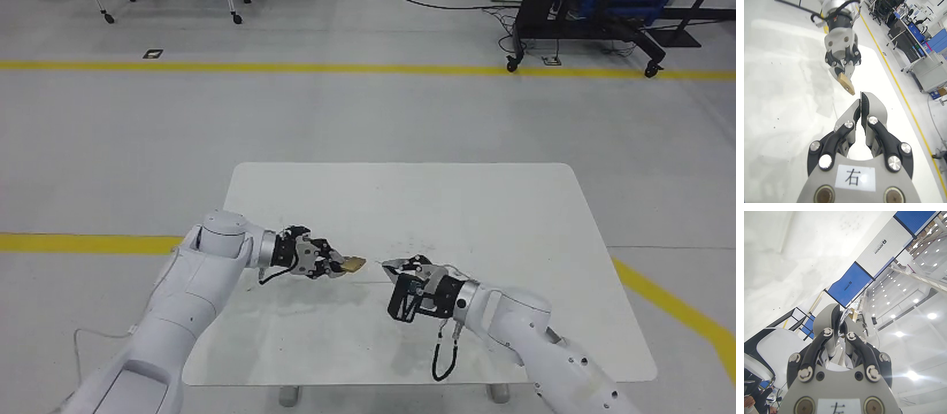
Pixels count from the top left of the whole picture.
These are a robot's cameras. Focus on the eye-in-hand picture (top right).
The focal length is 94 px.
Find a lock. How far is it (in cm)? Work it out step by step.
Position in the image: (846, 83)
Edge pixels: (838, 74), (854, 93)
Size in pixels = √((854 - 838)² + (93 - 74)²) = 25 px
Physical size ≈ 5.2 cm
Depth = focal length × physical size / size in pixels = 94 × 5.2 / 25 = 19.6 cm
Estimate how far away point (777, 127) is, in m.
0.208
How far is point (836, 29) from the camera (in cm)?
20.1
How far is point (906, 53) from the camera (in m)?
2.453
